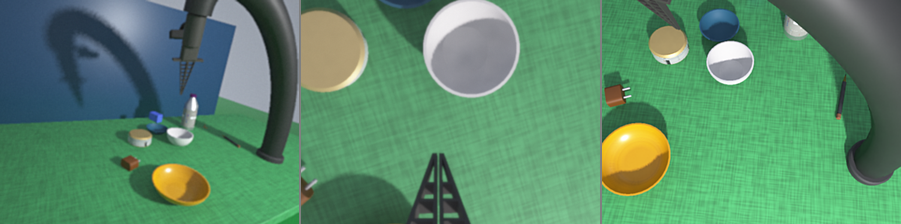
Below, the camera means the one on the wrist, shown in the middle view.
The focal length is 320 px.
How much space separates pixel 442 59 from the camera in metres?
0.358

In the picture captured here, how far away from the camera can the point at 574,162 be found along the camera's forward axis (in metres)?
0.404

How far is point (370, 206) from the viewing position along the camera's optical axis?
0.377 metres

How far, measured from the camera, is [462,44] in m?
0.360

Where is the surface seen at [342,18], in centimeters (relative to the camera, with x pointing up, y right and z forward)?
(9.4, -10.8, 31.0)

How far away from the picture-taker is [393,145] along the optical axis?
37.1cm

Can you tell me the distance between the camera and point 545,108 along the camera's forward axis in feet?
1.276

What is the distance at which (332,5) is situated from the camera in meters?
0.339

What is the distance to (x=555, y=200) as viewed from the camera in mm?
408

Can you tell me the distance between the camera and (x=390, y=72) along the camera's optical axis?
1.175 feet

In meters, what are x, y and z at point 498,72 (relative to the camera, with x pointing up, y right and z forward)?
(0.044, 0.053, 0.352)

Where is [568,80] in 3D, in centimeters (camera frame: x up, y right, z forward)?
(3.8, 14.3, 38.8)
